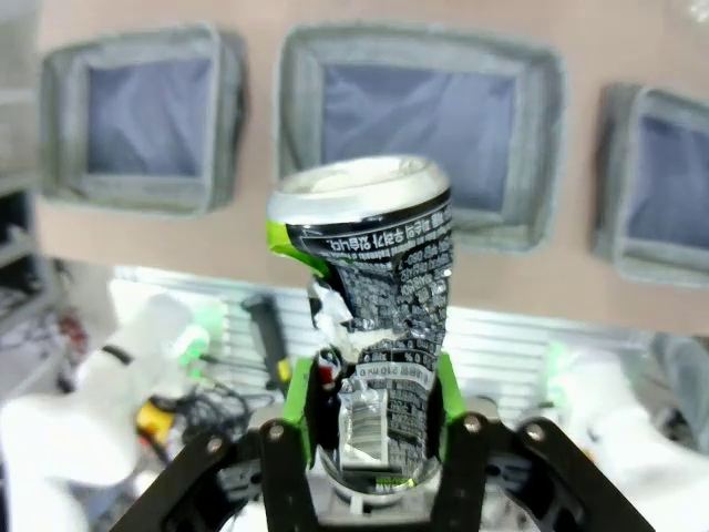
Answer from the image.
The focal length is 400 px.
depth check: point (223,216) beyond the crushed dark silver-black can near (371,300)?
Yes.

